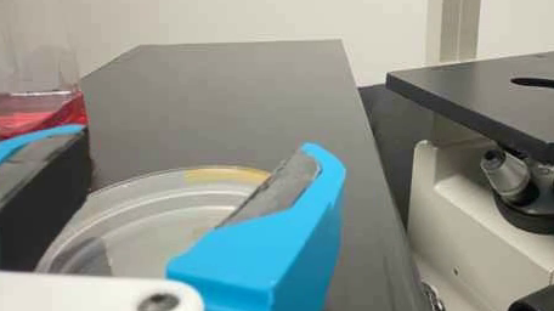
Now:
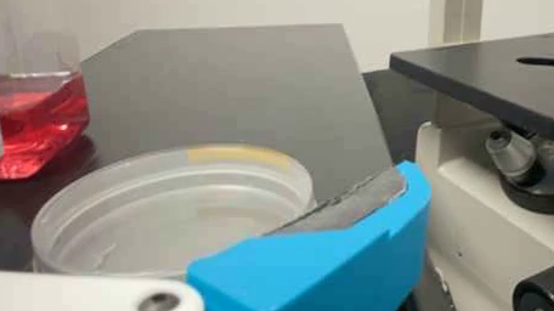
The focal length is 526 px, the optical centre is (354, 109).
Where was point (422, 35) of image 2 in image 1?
[420, 52]
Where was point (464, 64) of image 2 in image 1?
[459, 85]
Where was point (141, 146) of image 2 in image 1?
[139, 165]
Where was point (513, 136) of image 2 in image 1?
[507, 156]
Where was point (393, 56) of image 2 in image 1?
[389, 75]
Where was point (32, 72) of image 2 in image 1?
[33, 91]
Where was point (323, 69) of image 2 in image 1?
[321, 87]
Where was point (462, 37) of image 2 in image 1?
[458, 55]
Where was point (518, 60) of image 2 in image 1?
[512, 80]
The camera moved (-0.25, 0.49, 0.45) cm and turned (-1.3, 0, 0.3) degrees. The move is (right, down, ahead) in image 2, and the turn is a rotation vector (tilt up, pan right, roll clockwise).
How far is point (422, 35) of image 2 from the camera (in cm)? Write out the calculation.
Match in image 1: (420, 52)
Lens distortion: small
With the camera's turn undone = (420, 52) rotated by (1.3, 0, -0.3) degrees = (420, 40)
Disparity in y = 40 - 35 = 5 px, too small to triangulate
Estimated depth ≈ 107.3 cm
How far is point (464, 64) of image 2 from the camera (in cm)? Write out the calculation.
Match in image 1: (459, 85)
Lens distortion: small
With the camera's turn undone = (459, 85) rotated by (1.3, 0, -0.3) degrees = (459, 72)
Disparity in y = 72 - 64 = 8 px, too small to triangulate
Estimated depth ≈ 35.0 cm
